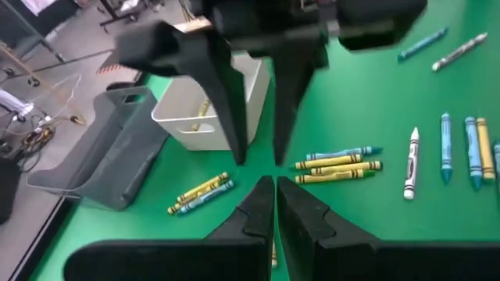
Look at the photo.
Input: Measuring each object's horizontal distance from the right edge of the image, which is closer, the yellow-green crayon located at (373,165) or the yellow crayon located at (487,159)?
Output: the yellow crayon
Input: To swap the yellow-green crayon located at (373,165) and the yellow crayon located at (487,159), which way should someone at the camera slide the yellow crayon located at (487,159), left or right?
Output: left
